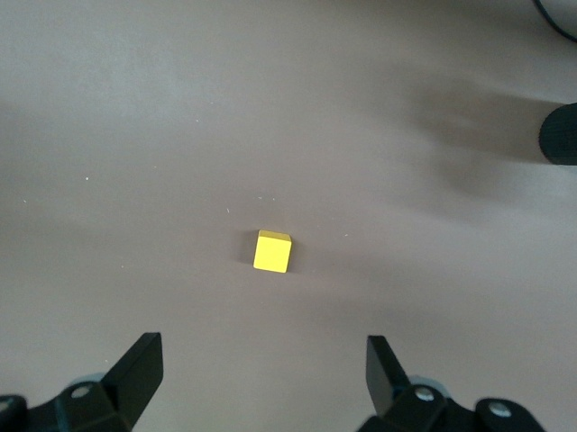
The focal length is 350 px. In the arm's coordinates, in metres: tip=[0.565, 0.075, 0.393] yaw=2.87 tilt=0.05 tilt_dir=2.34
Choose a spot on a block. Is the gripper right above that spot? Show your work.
Block: at (272, 251)
Where the gripper would land: (271, 220)
Error right in the image ≈ 0.001 m
Error up in the image ≈ -0.040 m
Image right, in the arm's axes = (cos(yaw), sin(yaw)) = (cos(2.87), sin(2.87)) = (-0.963, 0.268)
Image up, in the arm's axes = (-sin(yaw), cos(yaw)) = (-0.268, -0.963)
Move = error right × image right + error up × image up = 0.001 × (-0.963, 0.268) + (-0.040) × (-0.268, -0.963) = (0.010, 0.039) m
Goal = tip + move = (0.565, 0.075) + (0.010, 0.039) = (0.575, 0.114) m
Distance to move = √(0.010² + 0.039²) = 0.040 m
Lined up (within 0.02 m)? 0.040 ≥ 0.02, so no
